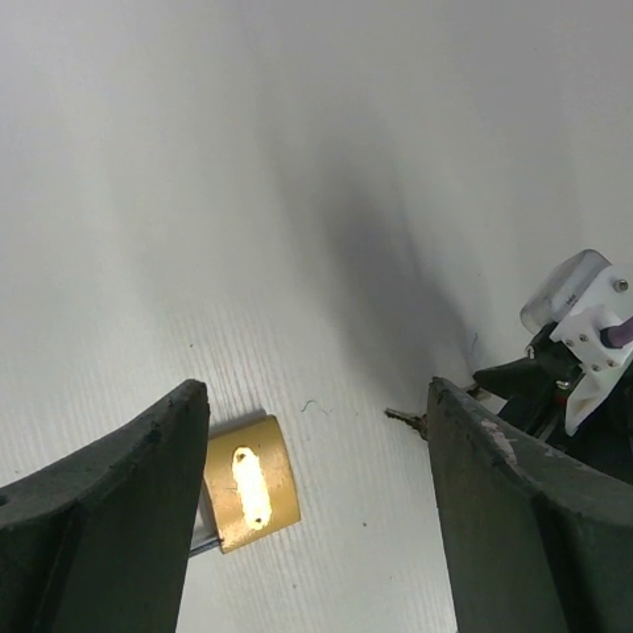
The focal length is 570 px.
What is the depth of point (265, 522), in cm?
32.5
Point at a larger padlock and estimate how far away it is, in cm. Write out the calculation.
Pixel: (251, 483)
Endpoints: (222, 432), (249, 542)
Size in the image = √((249 − 222)² + (542 − 432)²) = 113 px
True size ≈ 6.6 cm
Distance = focal length × true size / size in the image = 570 × 6.6 / 113 = 33.3 cm
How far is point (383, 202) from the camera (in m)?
0.373
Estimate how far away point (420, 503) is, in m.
0.392
